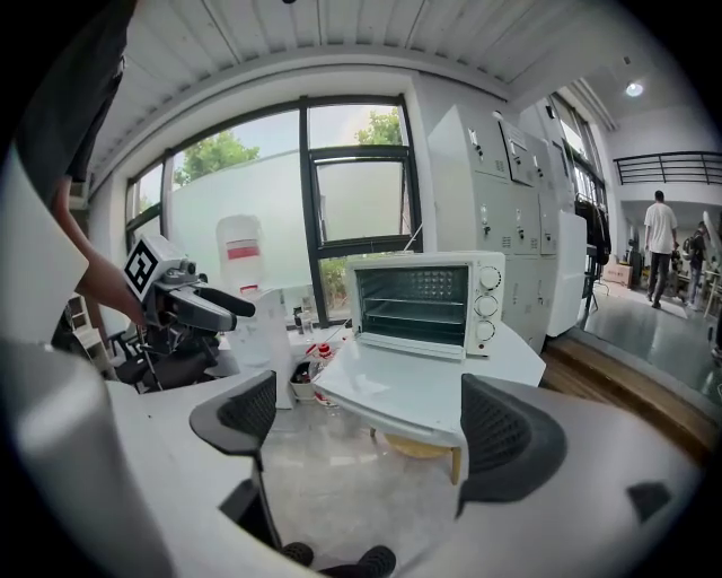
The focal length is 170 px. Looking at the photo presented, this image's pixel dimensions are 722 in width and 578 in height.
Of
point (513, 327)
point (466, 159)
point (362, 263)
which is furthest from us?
point (513, 327)

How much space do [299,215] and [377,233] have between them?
71.3 centimetres

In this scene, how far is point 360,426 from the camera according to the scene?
36.26 inches

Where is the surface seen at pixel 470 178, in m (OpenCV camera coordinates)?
(0.544, -0.576, 0.711)

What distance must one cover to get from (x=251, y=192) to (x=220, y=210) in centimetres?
36.5

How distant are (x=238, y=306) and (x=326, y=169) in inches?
61.53

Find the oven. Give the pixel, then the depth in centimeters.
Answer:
(428, 296), 63.7 centimeters

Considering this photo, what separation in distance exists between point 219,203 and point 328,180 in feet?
3.582

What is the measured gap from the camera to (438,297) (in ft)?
2.047

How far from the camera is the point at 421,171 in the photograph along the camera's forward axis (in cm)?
121.1

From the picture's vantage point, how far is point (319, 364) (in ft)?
3.104

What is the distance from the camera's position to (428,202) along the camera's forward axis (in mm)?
1216

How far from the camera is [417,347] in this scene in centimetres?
45.4

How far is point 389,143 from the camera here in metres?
1.310

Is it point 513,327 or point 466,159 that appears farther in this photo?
point 513,327

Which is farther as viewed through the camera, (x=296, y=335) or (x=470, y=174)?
(x=296, y=335)

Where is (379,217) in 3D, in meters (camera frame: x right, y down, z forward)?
(0.128, -0.677, 1.513)

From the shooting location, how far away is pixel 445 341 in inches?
17.49
